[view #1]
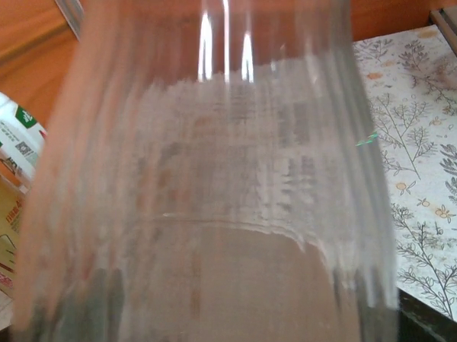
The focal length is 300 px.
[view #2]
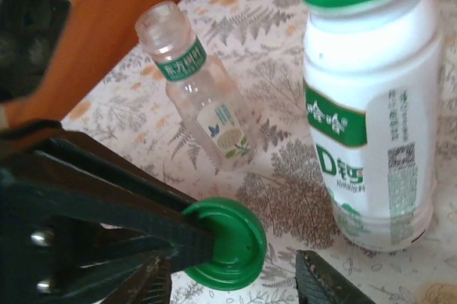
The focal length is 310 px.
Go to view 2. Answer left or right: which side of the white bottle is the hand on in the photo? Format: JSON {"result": "left"}
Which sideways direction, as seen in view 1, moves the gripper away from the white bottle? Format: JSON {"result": "right"}
